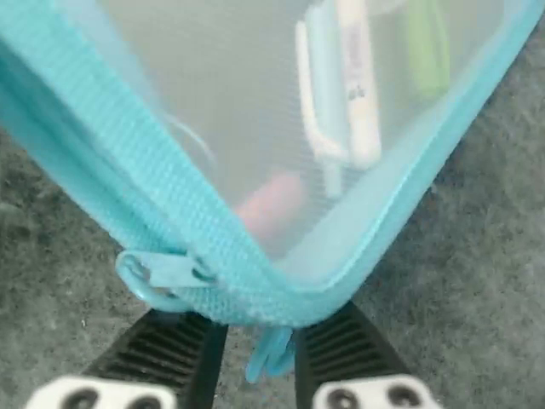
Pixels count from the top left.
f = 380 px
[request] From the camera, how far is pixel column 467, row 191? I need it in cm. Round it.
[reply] approximately 18 cm
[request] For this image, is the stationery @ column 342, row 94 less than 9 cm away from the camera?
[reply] no
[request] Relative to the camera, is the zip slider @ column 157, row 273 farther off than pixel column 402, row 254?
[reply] no
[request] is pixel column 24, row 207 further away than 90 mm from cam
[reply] yes
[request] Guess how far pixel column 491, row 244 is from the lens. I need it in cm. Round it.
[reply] approximately 18 cm
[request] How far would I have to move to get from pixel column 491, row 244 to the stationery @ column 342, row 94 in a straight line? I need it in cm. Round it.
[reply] approximately 10 cm
